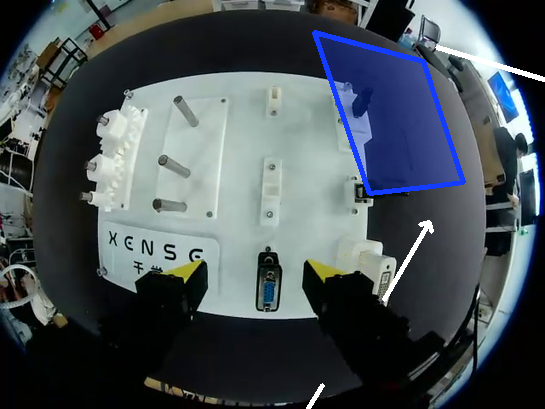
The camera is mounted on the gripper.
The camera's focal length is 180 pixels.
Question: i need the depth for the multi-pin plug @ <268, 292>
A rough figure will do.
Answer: 10 cm or so.

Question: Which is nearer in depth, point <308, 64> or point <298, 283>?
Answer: Point <298, 283> is nearer.

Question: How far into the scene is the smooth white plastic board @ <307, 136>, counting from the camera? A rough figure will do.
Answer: Its depth is about 16 cm.

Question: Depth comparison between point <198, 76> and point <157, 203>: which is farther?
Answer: Point <198, 76> is farther.

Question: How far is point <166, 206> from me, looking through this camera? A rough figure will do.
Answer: Roughly 11 cm from the viewpoint.

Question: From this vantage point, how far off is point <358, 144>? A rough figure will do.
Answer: 15 cm, roughly.

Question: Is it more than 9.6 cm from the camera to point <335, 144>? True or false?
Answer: true

